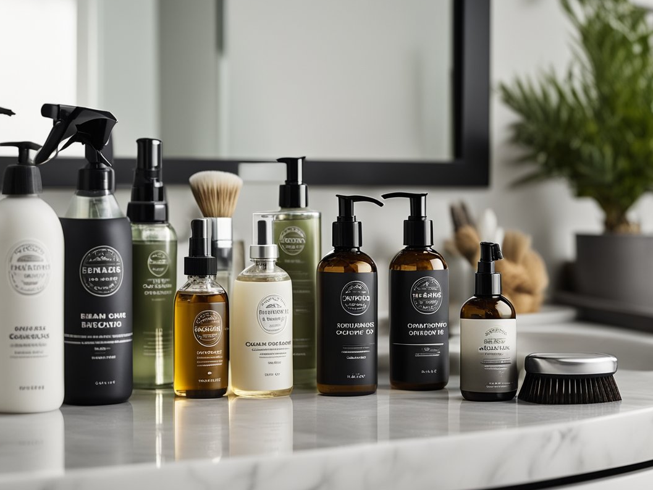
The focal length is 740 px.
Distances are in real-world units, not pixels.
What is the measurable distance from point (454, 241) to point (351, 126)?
0.75 ft

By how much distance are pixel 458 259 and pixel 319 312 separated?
460 millimetres

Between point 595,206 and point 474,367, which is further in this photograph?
point 595,206

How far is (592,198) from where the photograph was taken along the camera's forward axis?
121 centimetres

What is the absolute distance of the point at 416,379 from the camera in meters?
0.69

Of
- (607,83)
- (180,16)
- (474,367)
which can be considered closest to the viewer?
(474,367)

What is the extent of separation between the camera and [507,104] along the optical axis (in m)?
1.21

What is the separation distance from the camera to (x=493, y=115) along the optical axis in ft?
3.99

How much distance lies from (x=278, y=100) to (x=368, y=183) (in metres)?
0.18

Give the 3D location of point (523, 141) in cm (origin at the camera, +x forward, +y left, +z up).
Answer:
(120, -32, 17)

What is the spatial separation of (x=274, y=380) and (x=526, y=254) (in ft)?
1.79

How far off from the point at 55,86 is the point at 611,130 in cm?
82

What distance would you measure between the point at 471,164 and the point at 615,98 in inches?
9.5

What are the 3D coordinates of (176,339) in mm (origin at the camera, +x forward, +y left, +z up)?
(652, 133, -84)

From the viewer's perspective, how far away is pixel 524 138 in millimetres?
1199

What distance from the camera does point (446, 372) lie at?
70 centimetres

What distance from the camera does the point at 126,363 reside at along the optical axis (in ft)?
2.08

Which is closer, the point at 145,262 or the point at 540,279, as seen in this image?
the point at 145,262

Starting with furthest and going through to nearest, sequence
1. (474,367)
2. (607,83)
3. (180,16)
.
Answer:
(607,83)
(180,16)
(474,367)

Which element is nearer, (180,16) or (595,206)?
(180,16)

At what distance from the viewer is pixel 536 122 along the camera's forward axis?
3.87ft

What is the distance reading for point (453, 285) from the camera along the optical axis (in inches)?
42.7

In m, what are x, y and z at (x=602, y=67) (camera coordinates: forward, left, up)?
(1.17, -0.44, 0.28)
